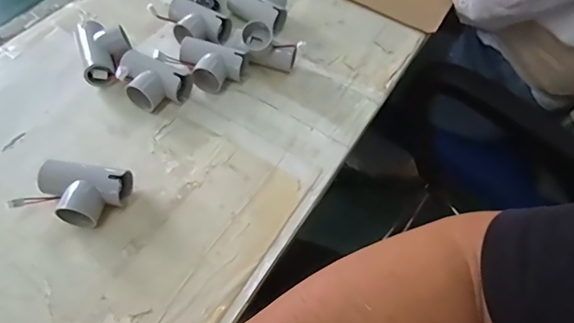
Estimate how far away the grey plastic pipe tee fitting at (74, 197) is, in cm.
38.0
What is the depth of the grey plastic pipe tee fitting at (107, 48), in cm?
46.9
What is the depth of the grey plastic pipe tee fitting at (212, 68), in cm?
47.8
